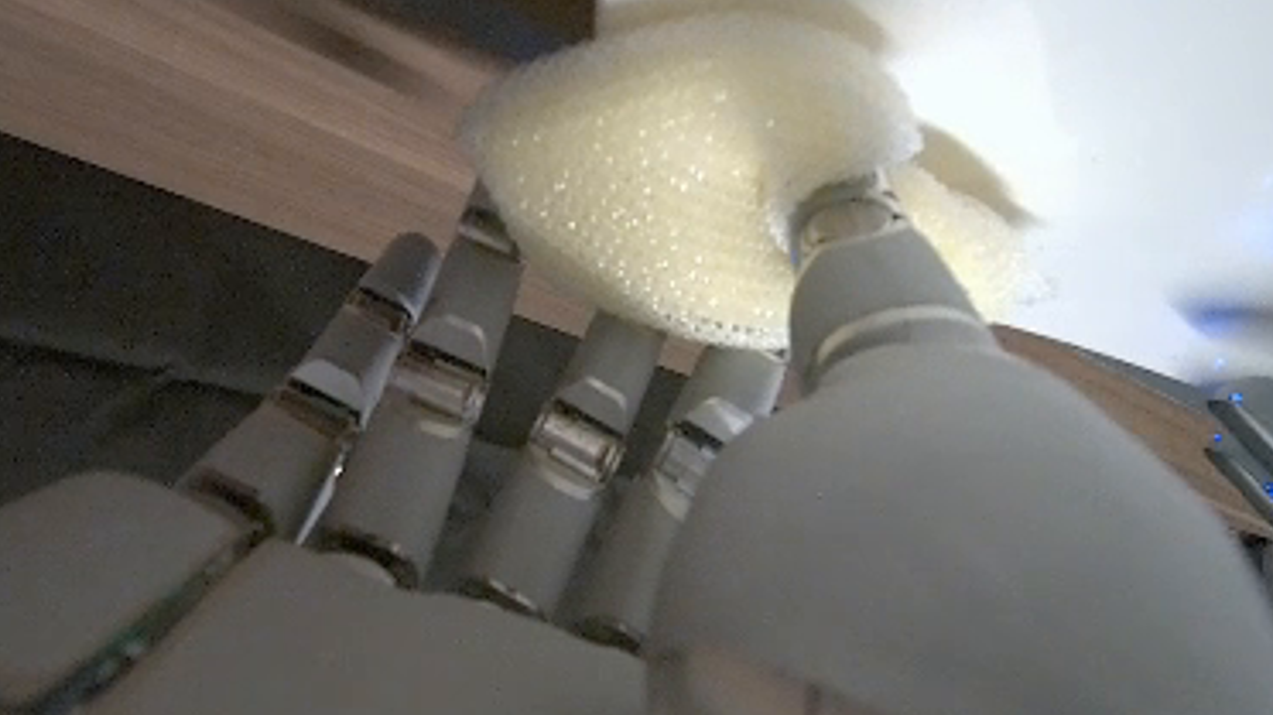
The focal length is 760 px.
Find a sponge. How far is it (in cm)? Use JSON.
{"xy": [655, 141], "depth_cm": 11.5}
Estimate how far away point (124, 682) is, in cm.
6.3
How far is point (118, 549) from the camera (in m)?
0.072
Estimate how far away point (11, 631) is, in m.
0.062
